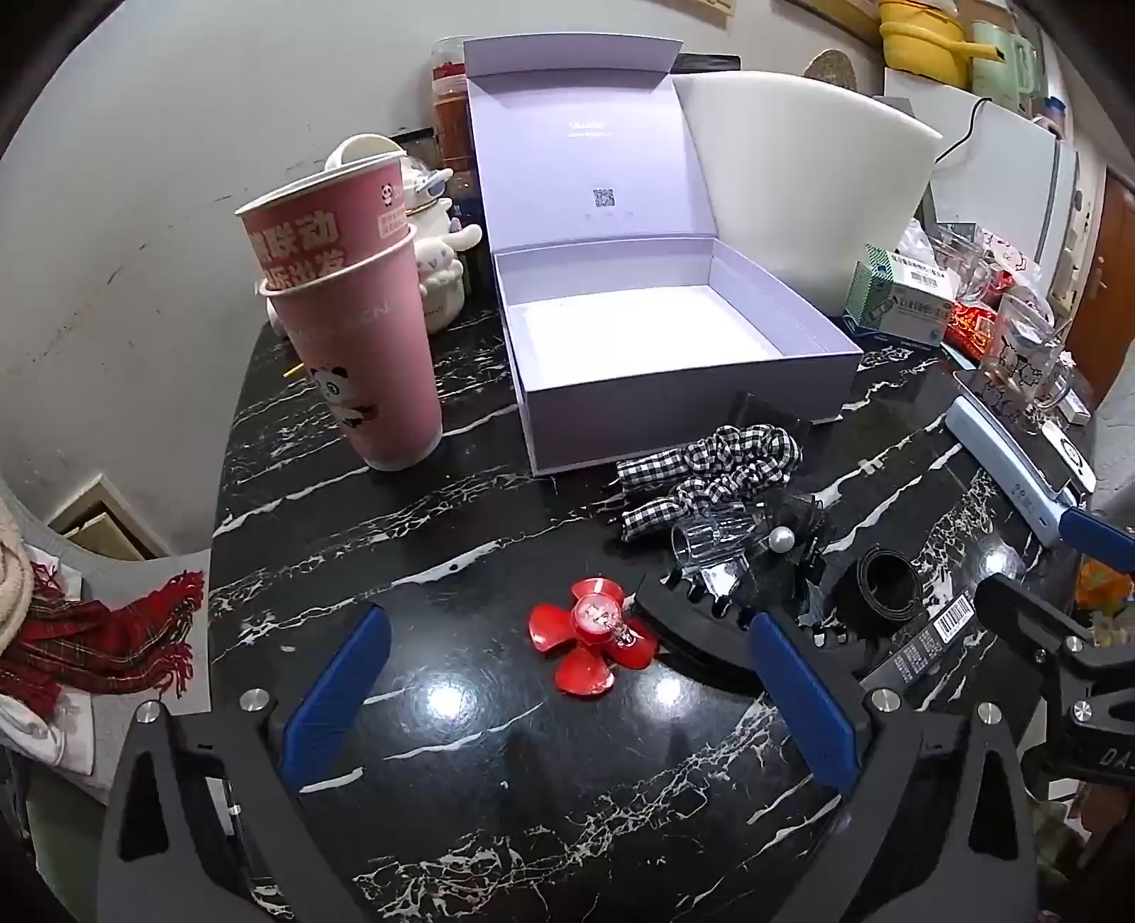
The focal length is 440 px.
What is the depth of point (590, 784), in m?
0.140
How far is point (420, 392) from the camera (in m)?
0.233
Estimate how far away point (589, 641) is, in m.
0.162
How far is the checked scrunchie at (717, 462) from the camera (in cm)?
21.3
